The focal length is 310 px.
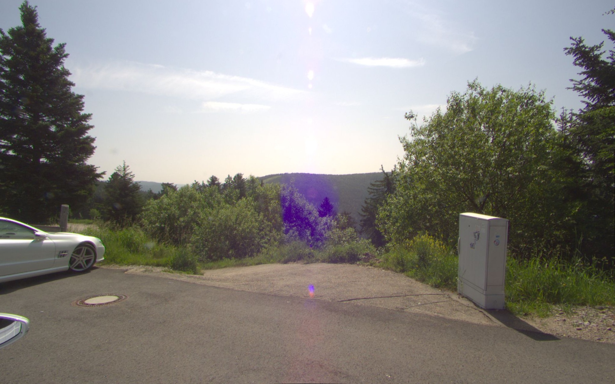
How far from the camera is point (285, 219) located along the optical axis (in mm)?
18345

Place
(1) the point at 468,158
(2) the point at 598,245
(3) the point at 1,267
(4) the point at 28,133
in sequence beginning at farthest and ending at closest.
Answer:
(4) the point at 28,133 > (2) the point at 598,245 > (1) the point at 468,158 > (3) the point at 1,267

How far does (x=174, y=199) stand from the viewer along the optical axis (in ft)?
76.3

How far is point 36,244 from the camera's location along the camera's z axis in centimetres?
598

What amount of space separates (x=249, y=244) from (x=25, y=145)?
40.4 feet

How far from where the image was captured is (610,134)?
26.1ft

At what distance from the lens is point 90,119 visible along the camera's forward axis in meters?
18.4

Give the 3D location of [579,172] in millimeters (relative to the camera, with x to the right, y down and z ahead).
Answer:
(8130, -742, 9412)

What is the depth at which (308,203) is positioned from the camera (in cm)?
1912

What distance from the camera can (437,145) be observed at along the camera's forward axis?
10220mm

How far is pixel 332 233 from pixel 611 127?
13.1m

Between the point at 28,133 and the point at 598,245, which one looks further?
the point at 28,133

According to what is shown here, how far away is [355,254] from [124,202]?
26.3 m

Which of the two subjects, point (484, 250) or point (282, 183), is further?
point (282, 183)

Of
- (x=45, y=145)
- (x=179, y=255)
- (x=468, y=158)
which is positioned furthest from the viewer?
(x=45, y=145)

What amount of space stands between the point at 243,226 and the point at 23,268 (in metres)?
9.61

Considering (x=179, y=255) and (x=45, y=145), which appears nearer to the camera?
(x=179, y=255)

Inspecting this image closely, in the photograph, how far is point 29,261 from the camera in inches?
229

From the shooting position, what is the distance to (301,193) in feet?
64.3

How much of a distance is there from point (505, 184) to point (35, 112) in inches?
851

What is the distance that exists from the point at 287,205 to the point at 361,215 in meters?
40.6

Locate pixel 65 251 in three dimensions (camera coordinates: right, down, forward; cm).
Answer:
(-503, 107, 653)

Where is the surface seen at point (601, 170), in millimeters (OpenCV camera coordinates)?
(8729, -797, 9364)
